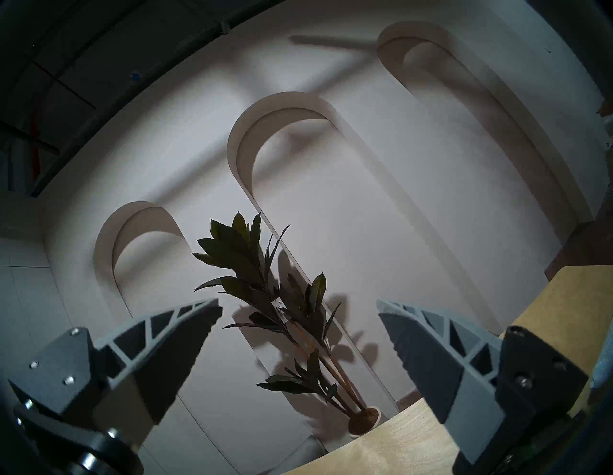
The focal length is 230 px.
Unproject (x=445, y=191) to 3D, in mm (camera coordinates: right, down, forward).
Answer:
(874, -269, 1342)

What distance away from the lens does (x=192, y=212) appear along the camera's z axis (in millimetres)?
1469

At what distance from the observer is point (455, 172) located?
1348 millimetres

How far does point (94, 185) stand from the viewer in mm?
1577

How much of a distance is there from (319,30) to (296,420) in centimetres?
280.6

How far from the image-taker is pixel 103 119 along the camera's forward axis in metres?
1.634

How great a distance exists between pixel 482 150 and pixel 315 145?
4.098 ft

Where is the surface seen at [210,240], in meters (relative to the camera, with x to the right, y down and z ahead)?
(-0.422, 0.019, 1.065)

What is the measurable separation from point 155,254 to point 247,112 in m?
1.230

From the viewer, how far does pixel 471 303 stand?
1400mm

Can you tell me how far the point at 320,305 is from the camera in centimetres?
129.2

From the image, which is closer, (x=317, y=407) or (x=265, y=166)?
(x=317, y=407)

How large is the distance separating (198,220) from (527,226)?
7.594ft

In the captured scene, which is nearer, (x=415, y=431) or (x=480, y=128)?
(x=415, y=431)

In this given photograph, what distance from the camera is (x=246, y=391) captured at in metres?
1.478

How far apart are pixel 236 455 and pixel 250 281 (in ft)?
4.634

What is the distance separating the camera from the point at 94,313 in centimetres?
144.9

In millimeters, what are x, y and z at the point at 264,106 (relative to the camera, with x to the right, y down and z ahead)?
(-262, -930, 1608)

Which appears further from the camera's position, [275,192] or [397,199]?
[275,192]

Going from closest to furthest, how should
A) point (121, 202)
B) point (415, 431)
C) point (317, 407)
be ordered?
point (415, 431), point (317, 407), point (121, 202)

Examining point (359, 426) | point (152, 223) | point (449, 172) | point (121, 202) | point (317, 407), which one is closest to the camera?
point (359, 426)

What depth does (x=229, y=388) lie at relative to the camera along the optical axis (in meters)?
1.492

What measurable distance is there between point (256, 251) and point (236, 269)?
154 mm
